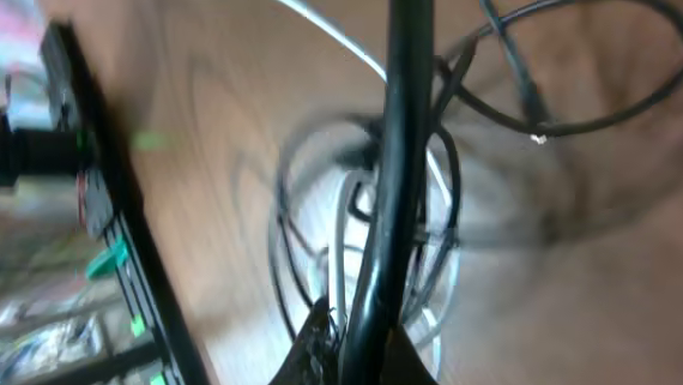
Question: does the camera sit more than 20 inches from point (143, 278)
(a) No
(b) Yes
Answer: a

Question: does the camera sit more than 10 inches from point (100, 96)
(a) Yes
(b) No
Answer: a

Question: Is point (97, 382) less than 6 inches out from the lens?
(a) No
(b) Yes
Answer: a

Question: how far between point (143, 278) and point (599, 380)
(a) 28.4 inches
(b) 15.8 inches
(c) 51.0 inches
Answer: b

